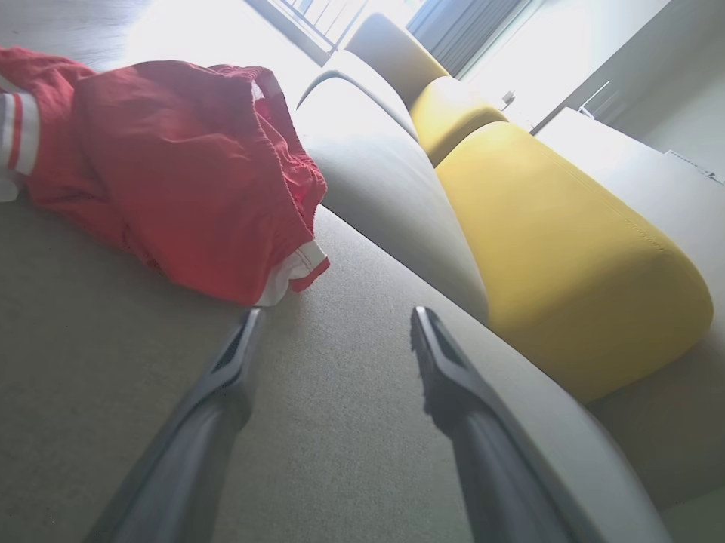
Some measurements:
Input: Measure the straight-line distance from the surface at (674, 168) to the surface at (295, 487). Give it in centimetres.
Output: Roughly 140.4 cm
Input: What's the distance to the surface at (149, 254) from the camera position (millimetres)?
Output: Roughly 209 mm
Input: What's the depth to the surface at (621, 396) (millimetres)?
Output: Roughly 868 mm
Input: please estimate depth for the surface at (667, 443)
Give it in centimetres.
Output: Roughly 74.5 cm
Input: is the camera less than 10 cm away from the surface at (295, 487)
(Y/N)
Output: N
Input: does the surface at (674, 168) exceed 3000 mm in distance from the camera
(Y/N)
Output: N
